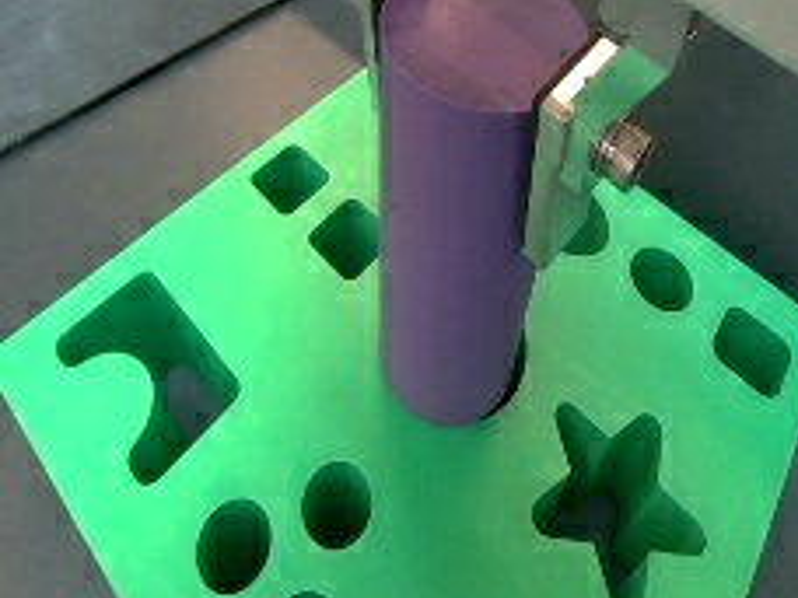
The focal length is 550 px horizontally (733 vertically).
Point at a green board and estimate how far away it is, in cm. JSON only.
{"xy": [264, 323], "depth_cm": 20.3}
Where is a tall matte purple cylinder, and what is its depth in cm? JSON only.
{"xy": [467, 47], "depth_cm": 12.3}
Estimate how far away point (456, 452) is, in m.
0.183
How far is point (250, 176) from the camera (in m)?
0.240
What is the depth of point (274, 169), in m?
0.250
